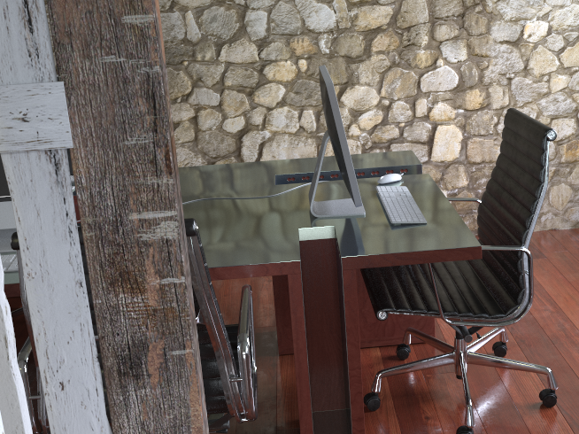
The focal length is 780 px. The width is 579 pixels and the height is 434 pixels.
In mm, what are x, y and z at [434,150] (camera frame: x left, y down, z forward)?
(-817, -377, 4373)

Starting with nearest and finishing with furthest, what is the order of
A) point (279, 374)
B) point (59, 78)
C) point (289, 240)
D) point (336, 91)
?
1. point (59, 78)
2. point (289, 240)
3. point (279, 374)
4. point (336, 91)

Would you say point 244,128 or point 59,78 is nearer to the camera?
point 59,78

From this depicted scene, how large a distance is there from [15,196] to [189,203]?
1.54 metres

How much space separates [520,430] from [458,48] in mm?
2250

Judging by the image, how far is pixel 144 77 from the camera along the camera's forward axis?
1.39m

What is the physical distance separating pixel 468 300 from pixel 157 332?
4.66 feet

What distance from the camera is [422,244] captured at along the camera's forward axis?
2362 mm

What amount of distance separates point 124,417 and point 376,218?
1.28m

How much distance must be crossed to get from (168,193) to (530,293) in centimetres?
149

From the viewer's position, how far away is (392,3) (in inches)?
163

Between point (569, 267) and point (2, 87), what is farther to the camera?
point (569, 267)

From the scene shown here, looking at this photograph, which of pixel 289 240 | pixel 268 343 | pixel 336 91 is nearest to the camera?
pixel 289 240

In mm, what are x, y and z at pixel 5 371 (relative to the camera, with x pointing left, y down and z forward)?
(547, 297, 1563)

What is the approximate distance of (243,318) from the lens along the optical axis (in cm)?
212

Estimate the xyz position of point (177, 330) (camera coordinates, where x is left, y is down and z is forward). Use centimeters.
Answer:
(21, 22, 153)

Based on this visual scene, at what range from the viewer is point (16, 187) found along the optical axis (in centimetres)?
145

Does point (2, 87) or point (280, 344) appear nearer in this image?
point (2, 87)

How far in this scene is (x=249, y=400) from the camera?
2.05m

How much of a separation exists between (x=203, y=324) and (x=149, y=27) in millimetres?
843

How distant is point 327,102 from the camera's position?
8.09ft

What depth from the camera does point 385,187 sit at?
9.68 feet

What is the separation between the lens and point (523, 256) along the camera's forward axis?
8.28 feet
